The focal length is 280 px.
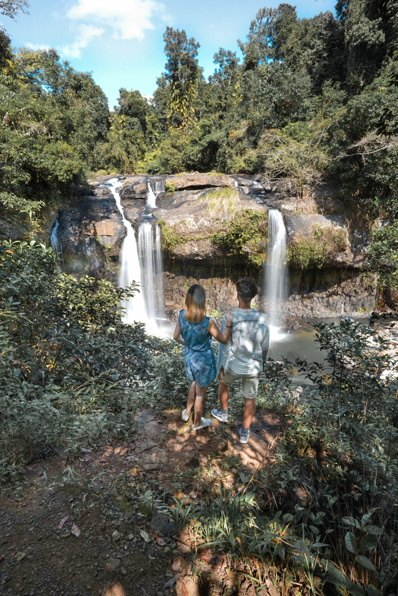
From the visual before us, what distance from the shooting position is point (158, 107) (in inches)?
1268

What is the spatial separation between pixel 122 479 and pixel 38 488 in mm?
630

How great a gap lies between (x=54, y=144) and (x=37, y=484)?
35.8ft

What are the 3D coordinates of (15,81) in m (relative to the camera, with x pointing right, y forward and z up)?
(-6.98, 10.48, 8.25)

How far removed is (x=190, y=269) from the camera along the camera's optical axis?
1257 cm

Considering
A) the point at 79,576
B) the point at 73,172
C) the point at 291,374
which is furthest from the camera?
the point at 73,172

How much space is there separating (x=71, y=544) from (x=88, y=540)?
104 mm

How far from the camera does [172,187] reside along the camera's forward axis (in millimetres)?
14031

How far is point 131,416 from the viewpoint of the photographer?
334 centimetres

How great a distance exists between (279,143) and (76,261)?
436 inches

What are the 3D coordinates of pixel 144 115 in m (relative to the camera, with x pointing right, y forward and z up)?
(-5.58, 28.30, 18.74)

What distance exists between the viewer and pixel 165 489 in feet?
7.23

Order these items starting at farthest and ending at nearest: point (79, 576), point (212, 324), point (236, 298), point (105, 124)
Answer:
point (105, 124)
point (236, 298)
point (212, 324)
point (79, 576)

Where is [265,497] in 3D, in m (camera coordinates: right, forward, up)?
(0.56, 2.32, -1.68)

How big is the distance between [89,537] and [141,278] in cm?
1070

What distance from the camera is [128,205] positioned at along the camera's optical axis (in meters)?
13.7

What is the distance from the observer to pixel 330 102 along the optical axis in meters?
15.2

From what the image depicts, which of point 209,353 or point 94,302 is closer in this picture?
point 209,353

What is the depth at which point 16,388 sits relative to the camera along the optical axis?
2.81 metres

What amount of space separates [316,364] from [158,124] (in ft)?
107

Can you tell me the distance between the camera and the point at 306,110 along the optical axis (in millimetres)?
15086

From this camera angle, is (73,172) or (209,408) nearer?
(209,408)
